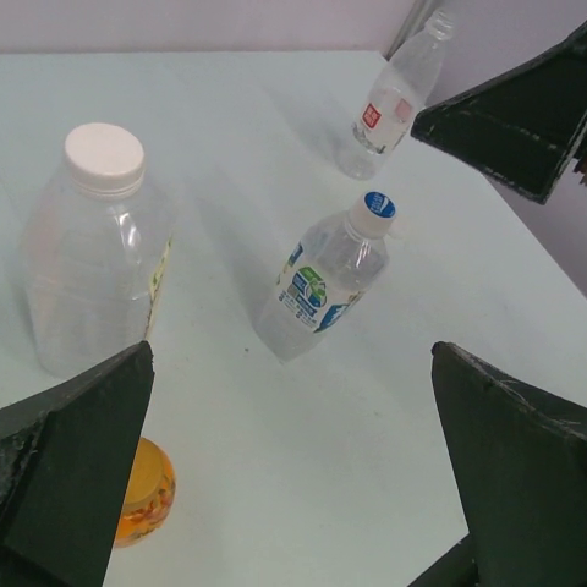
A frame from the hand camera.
[request] Fingertips to the small slim bottle located at (339, 257), what's the distance? (Unit: cm) Leave out the unit.
[reply] 22.1
[request] Sideways, where's the white cap located at (103, 153) compared to the fingertips? (Unit: cm)
[reply] left by 9.6
[request] What's the spacing between the jaw tips and the blue label located at (380, 204)? (Unit: cm) Leave out the unit.
[reply] 21.9
